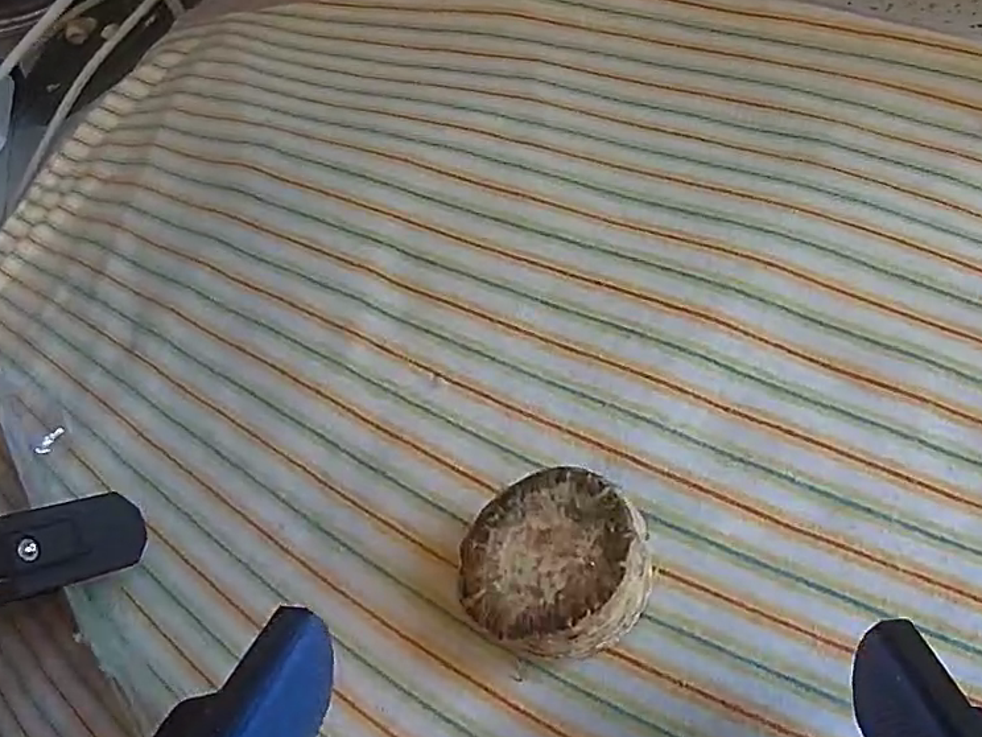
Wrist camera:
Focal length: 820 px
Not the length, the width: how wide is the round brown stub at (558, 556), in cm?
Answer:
Around 3.5 cm, I'd say.
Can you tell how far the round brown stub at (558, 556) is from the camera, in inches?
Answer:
5.6 in or so.
